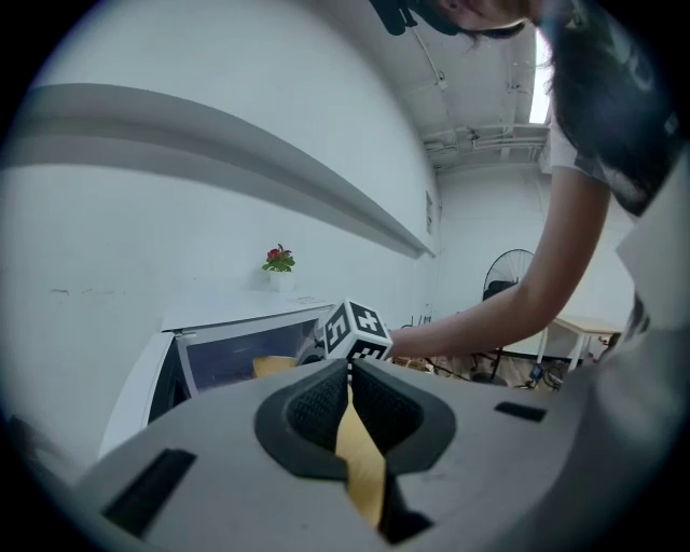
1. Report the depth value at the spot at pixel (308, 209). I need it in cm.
73.3 centimeters
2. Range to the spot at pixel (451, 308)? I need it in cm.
236.9 centimeters
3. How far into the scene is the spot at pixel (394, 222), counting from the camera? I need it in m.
1.204 meters
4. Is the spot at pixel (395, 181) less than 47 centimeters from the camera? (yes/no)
no
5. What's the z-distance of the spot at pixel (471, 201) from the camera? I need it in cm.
224.9 centimeters
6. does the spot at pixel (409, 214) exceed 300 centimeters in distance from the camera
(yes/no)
no
